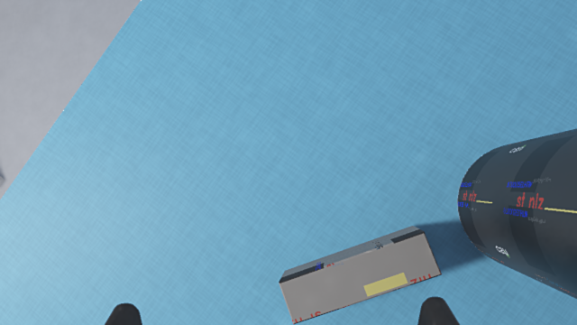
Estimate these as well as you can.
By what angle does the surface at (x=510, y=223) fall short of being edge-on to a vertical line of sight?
0 deg.
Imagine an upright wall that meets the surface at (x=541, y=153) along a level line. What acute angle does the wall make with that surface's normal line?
90 deg.
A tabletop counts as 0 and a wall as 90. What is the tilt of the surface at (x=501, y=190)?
90 deg.
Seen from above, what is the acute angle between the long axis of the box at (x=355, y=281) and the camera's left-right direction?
21 deg.
